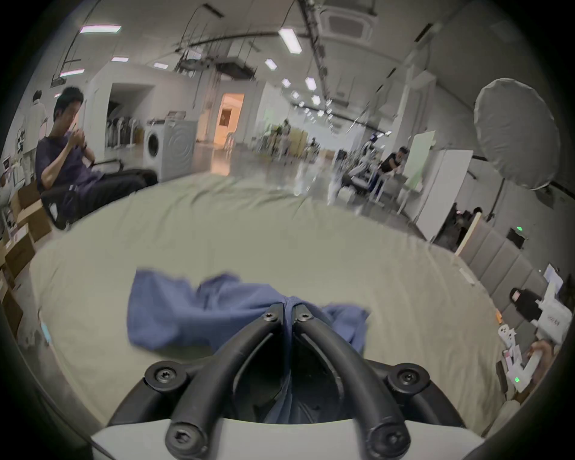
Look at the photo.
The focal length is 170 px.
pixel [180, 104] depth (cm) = 466.5
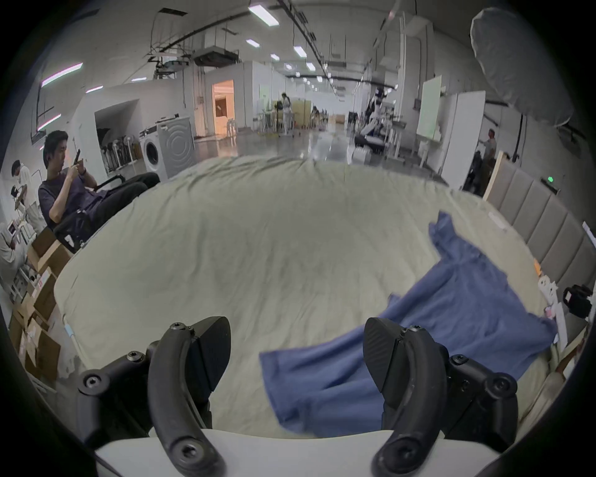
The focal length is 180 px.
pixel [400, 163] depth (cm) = 306.4
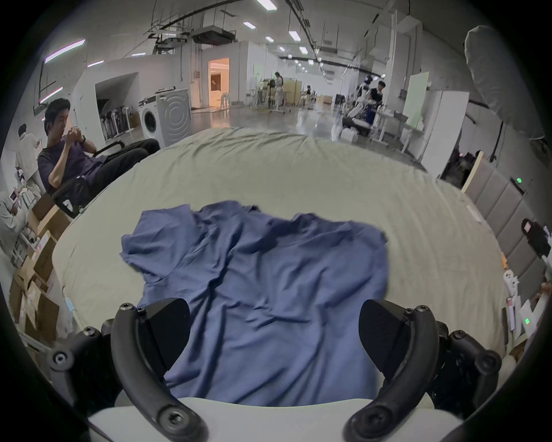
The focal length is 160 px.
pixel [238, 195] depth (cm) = 38.9
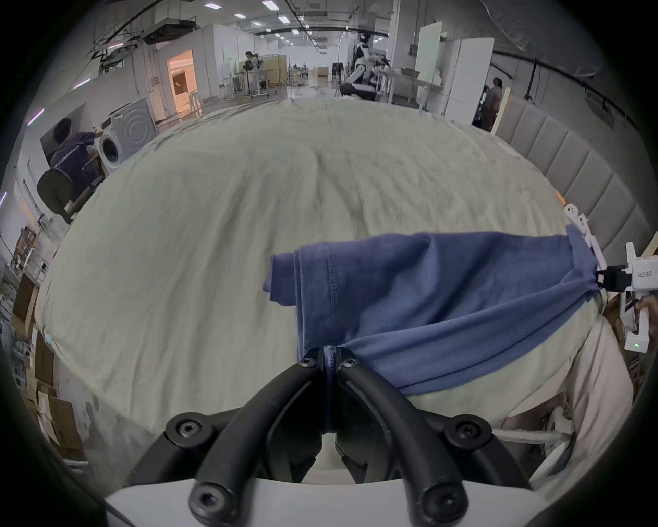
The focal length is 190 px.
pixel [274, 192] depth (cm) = 22.3
